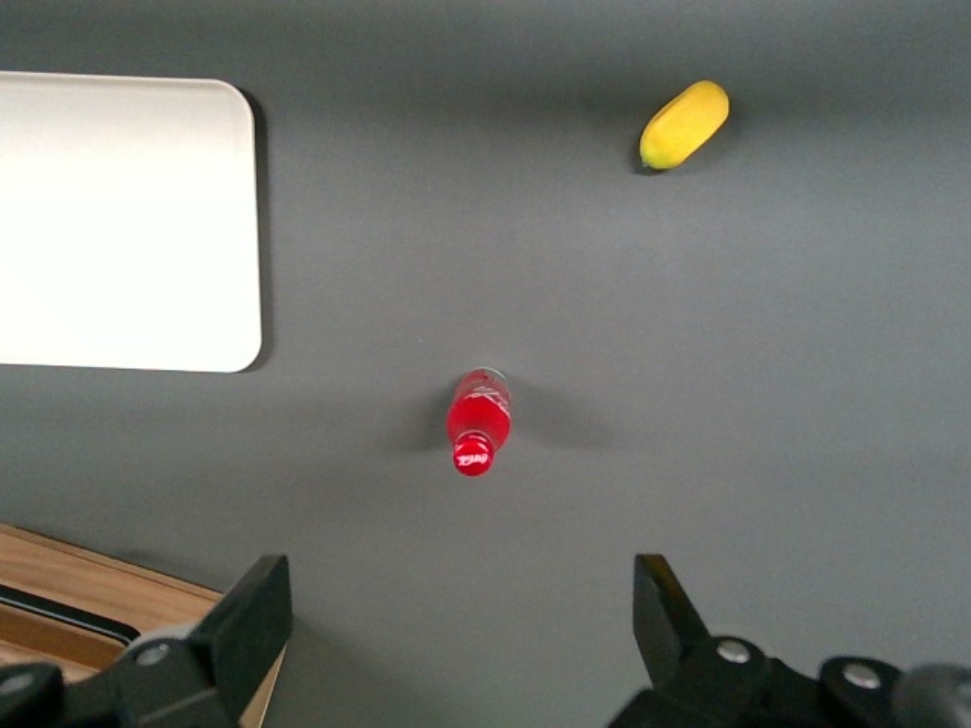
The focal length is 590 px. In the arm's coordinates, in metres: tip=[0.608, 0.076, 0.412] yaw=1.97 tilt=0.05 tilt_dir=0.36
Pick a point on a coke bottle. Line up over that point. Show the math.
Coke bottle: pixel (477, 425)
Going straight down, the gripper lands at: (485, 344)
Error right in the image ≈ -0.004 m
Error up in the image ≈ -0.038 m
Image right, in the arm's axes = (cos(yaw), sin(yaw)) = (cos(1.97), sin(1.97)) = (-0.389, 0.921)
Image up, in the arm's axes = (-sin(yaw), cos(yaw)) = (-0.921, -0.389)
Move = error right × image right + error up × image up = -0.004 × (-0.389, 0.921) + (-0.038) × (-0.921, -0.389) = (0.037, 0.011) m
New position = tip + move = (0.608, 0.076) + (0.037, 0.011) = (0.645, 0.087) m
Distance to move = √(0.037² + 0.011²) = 0.039 m
Already lined up (within 0.02 m)? 0.039 ≥ 0.02, so no
